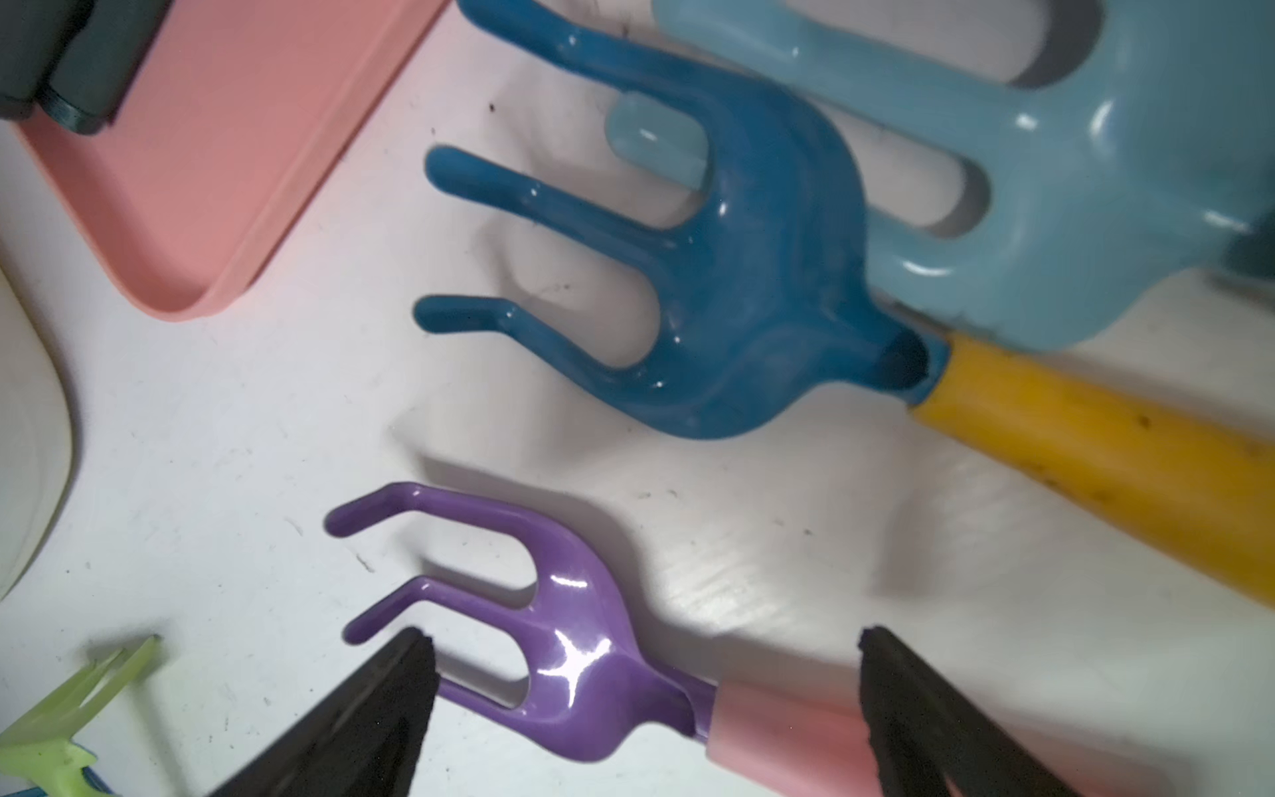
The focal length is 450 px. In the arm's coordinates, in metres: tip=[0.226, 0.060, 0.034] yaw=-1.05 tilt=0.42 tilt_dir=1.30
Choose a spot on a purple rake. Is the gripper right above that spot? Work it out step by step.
Purple rake: pixel (572, 663)
Spot straight below the gripper: (673, 576)
Gap right in the picture ≈ -0.028 m
Gap up in the picture ≈ -0.029 m
Picture right, in the arm's axes = (cos(yaw), sin(yaw)) = (cos(-1.05), sin(-1.05)) = (0.498, -0.867)
Picture up, in the arm's axes = (-sin(yaw), cos(yaw)) = (0.867, 0.498)
Move = gap right × picture right + gap up × picture up = -0.028 × (0.498, -0.867) + (-0.029) × (0.867, 0.498) = (-0.039, 0.010) m
Target = tip + move = (0.226, 0.060) + (-0.039, 0.010) = (0.187, 0.070) m
Length of the move = √((-0.039)² + 0.010²) = 0.040 m
Lined up (within 0.02 m)? 0.040 ≥ 0.02, so no
